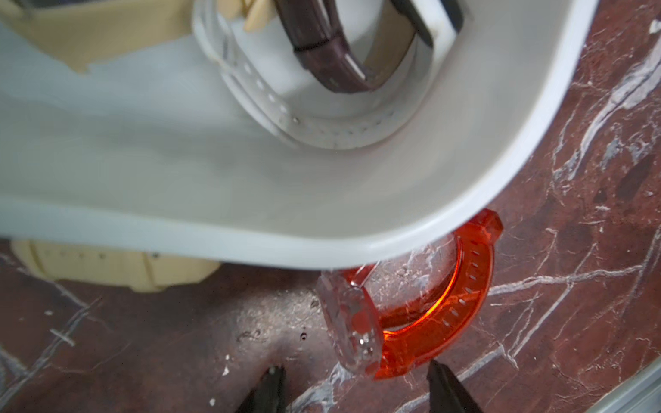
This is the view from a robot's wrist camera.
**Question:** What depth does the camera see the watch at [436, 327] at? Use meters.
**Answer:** I'd say 0.126 m.

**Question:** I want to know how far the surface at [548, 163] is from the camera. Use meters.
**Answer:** Approximately 0.133 m.

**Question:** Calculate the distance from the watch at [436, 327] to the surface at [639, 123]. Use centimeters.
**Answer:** Around 14.6 cm.

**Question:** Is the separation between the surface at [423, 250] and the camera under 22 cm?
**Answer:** yes

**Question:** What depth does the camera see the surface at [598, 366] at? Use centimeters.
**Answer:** Looks like 16.9 cm.

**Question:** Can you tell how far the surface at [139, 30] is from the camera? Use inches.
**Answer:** Estimated at 3.0 in.

